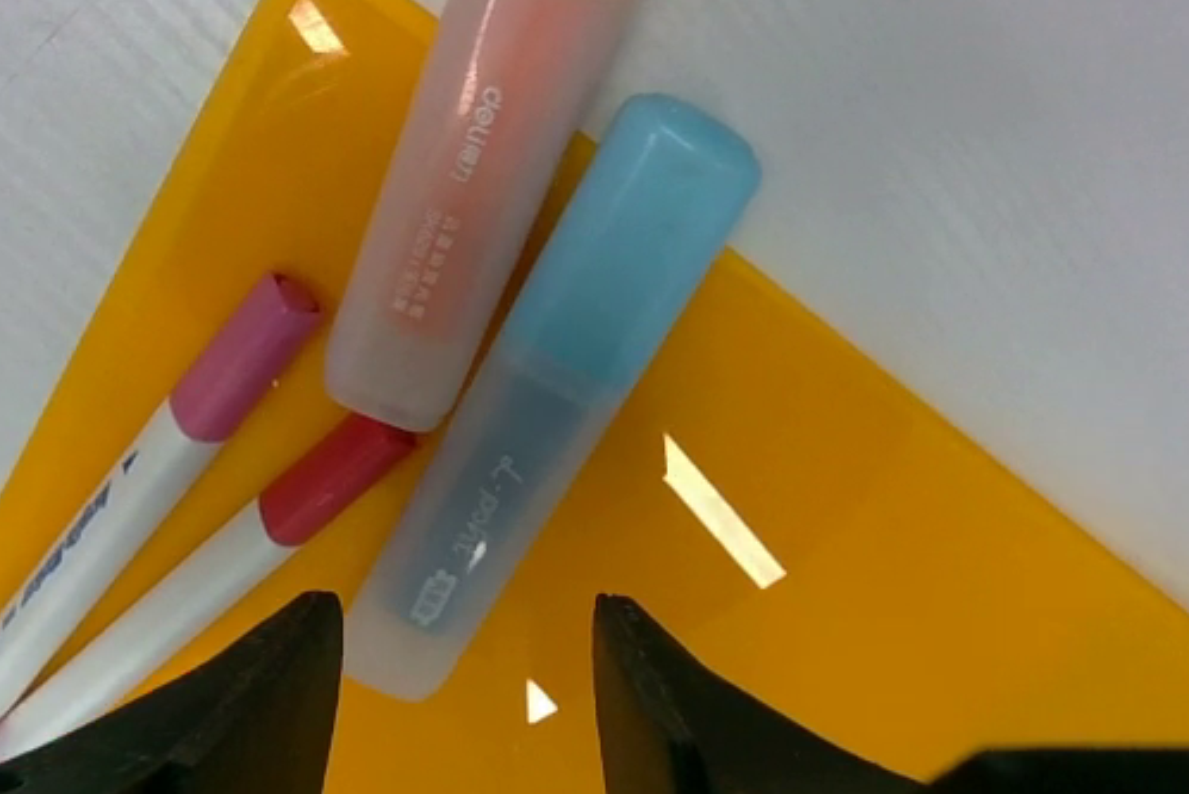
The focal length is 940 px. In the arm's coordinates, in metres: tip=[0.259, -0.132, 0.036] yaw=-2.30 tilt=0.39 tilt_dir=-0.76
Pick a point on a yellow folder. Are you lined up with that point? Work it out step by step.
Yellow folder: at (878, 551)
Going straight down, the gripper lands at: (467, 560)
Gap right in the image ≈ 0.081 m
Gap up in the image ≈ -0.008 m
Image right, in the arm's axes = (cos(yaw), sin(yaw)) = (cos(-2.30), sin(-2.30)) = (-0.666, -0.746)
Image up, in the arm's axes = (-sin(yaw), cos(yaw)) = (0.746, -0.666)
Move = gap right × image right + gap up × image up = 0.081 × (-0.666, -0.746) + (-0.008) × (0.746, -0.666) = (-0.060, -0.055) m
Goal = tip + move = (0.259, -0.132) + (-0.060, -0.055) = (0.199, -0.187) m
Distance to move = √((-0.060)² + (-0.055)²) = 0.081 m
Lined up (within 0.02 m)? 0.081 ≥ 0.02, so no
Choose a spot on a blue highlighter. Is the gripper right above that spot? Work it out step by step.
Blue highlighter: at (556, 408)
Going straight down, the gripper lands at: (467, 560)
Gap right in the image ≈ 0.015 m
Gap up in the image ≈ 0.030 m
Image right, in the arm's axes = (cos(yaw), sin(yaw)) = (cos(-2.30), sin(-2.30)) = (-0.666, -0.746)
Image up, in the arm's axes = (-sin(yaw), cos(yaw)) = (0.746, -0.666)
Move = gap right × image right + gap up × image up = 0.015 × (-0.666, -0.746) + 0.030 × (0.746, -0.666) = (0.012, -0.031) m
Goal = tip + move = (0.259, -0.132) + (0.012, -0.031) = (0.271, -0.163) m
Distance to move = √(0.012² + (-0.031)²) = 0.033 m
Lined up (within 0.02 m)? 0.033 ≥ 0.02, so no
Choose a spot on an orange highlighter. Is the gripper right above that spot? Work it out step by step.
Orange highlighter: at (484, 158)
Going straight down, the gripper lands at: (467, 560)
Gap right in the image ≈ 0.004 m
Gap up in the image ≈ 0.067 m
Image right, in the arm's axes = (cos(yaw), sin(yaw)) = (cos(-2.30), sin(-2.30)) = (-0.666, -0.746)
Image up, in the arm's axes = (-sin(yaw), cos(yaw)) = (0.746, -0.666)
Move = gap right × image right + gap up × image up = 0.004 × (-0.666, -0.746) + 0.067 × (0.746, -0.666) = (0.047, -0.048) m
Goal = tip + move = (0.259, -0.132) + (0.047, -0.048) = (0.306, -0.180) m
Distance to move = √(0.047² + (-0.048)²) = 0.067 m
Lined up (within 0.02 m)? 0.067 ≥ 0.02, so no
